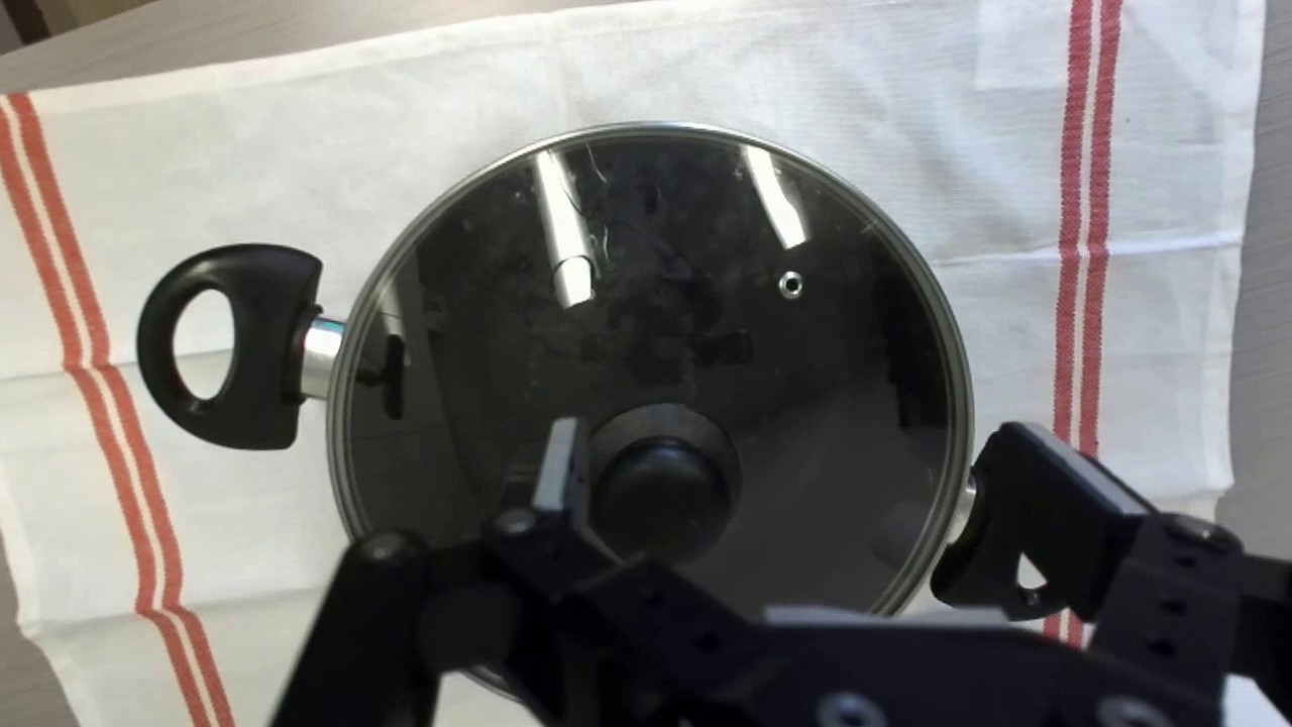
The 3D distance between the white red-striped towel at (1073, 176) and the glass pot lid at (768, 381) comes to 22.7 centimetres.
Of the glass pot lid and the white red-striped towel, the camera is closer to the glass pot lid.
